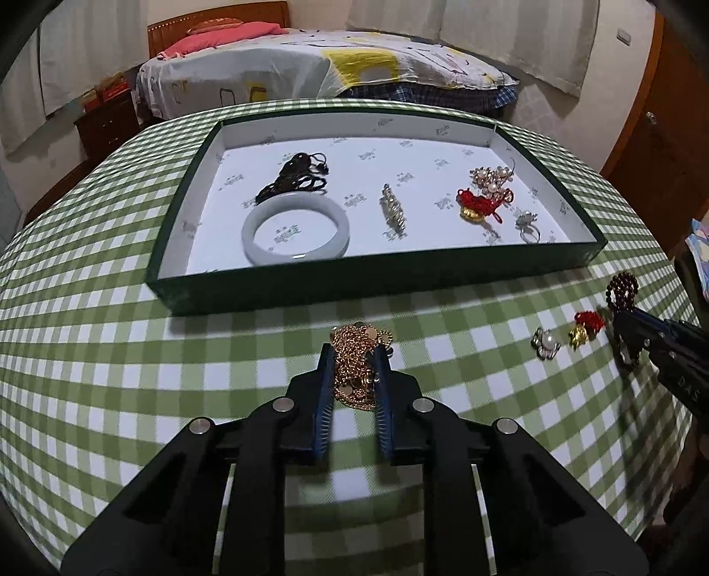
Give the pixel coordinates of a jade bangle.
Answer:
(296,231)

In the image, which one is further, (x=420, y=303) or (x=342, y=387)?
(x=420, y=303)

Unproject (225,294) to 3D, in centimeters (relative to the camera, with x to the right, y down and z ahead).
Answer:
(-6.3, 0.4, 12.3)

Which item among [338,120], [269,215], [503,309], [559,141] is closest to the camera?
[503,309]

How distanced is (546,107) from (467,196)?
1.67 m

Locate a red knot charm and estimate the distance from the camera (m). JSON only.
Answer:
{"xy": [481, 204], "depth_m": 0.190}

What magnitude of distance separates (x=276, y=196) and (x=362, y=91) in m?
0.46

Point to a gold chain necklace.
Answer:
(357,368)

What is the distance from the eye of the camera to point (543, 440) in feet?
0.34

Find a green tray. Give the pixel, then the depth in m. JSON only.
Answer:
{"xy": [381, 279], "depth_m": 0.138}

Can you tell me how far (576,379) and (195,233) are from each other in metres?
0.28

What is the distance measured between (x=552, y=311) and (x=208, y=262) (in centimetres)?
23.5

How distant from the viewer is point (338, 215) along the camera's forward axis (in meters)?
0.18

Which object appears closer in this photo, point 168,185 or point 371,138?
point 168,185

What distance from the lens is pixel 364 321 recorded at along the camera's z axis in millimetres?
143

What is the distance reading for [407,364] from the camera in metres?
0.13

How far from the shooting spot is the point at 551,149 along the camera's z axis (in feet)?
1.32

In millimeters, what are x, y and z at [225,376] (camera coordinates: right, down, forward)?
(-63, 45, 118)

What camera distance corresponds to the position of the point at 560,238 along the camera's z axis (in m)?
0.20

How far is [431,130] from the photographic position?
0.899 feet

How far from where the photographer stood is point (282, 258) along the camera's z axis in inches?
6.04
